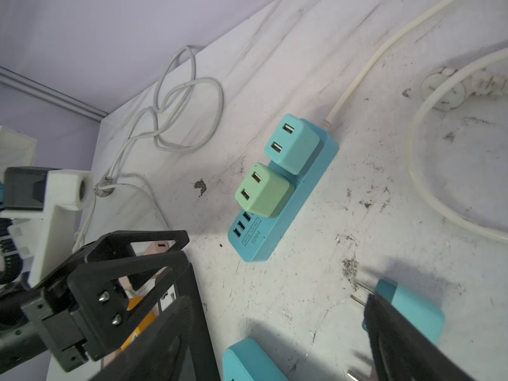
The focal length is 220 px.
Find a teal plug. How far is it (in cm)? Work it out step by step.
Pixel: (293, 143)
Endpoints: (279, 165), (305, 123)
Span in the image = √((305 − 279)² + (165 − 123)²) = 49 px
Real span ≈ 4.0 cm
Distance = focal length × real span ÷ span in the image = 220 × 4.0 ÷ 49 = 18.0 cm
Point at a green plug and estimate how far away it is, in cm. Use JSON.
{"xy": [265, 189], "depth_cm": 19.0}
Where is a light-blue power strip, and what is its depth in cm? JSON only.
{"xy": [255, 245], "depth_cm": 23.5}
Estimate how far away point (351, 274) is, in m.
0.206
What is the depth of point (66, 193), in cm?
17.3
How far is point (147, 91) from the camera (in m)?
0.541
